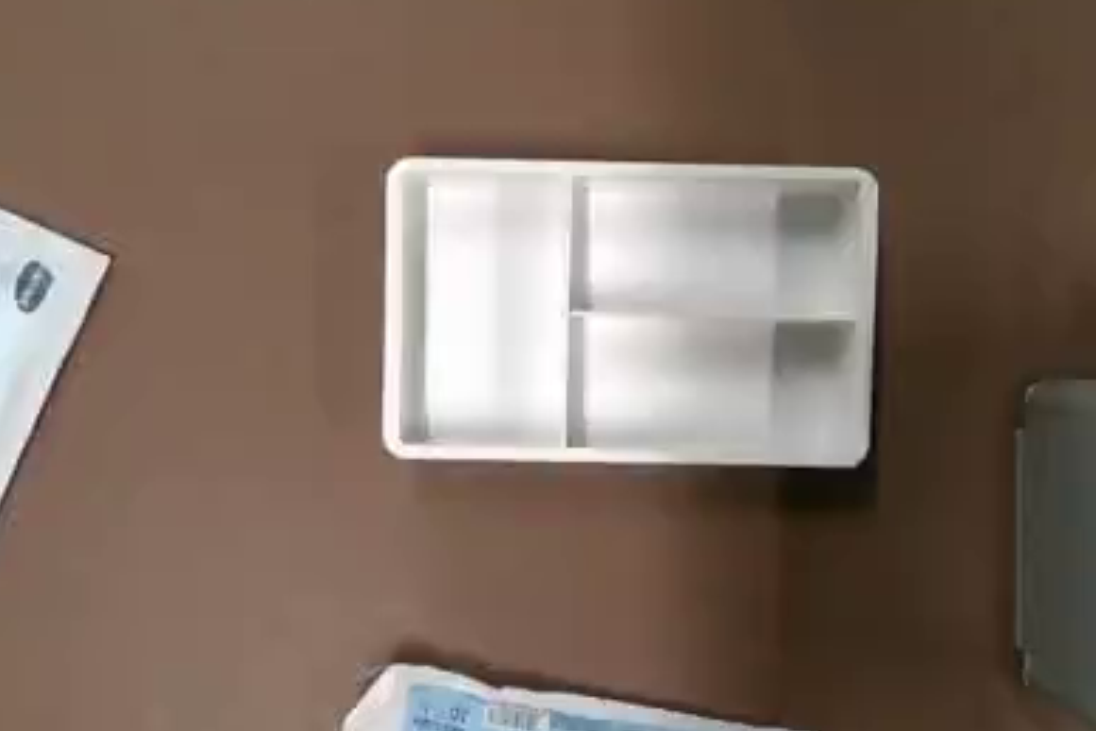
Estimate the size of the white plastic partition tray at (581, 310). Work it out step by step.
True size ~ 23.9 cm
Edges: (387, 307), (874, 319)
Size in the image = sqrt((874 - 387)**2 + (319 - 307)**2) = 487 px
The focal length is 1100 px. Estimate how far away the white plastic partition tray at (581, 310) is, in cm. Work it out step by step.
Distance = focal length * true size / size in the image = 1100 * 23.9 / 487 = 54.0 cm
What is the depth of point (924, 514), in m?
0.567
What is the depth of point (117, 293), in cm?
56.4
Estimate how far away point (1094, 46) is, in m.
0.555
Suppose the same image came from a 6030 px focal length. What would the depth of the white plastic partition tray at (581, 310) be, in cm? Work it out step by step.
Distance = focal length * true size / size in the image = 6030 * 23.9 / 487 = 295.9 cm
